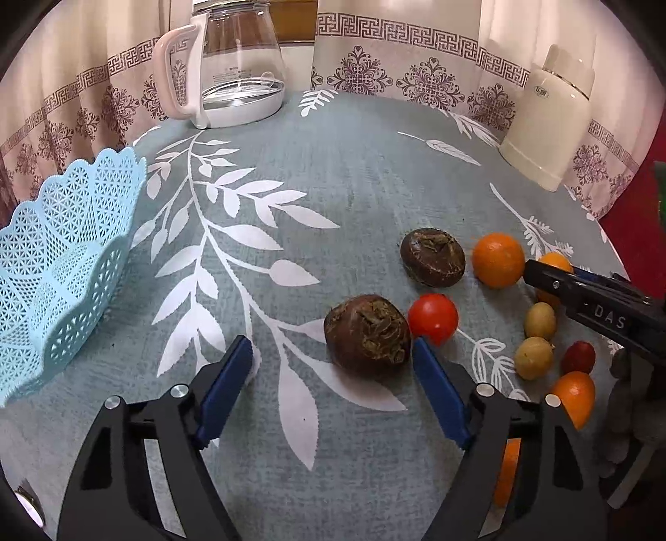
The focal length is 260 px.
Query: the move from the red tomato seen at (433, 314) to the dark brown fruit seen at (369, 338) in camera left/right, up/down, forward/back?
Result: left 3.4 cm, down 0.8 cm, back 1.0 cm
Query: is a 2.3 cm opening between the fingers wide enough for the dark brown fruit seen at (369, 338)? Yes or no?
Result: no
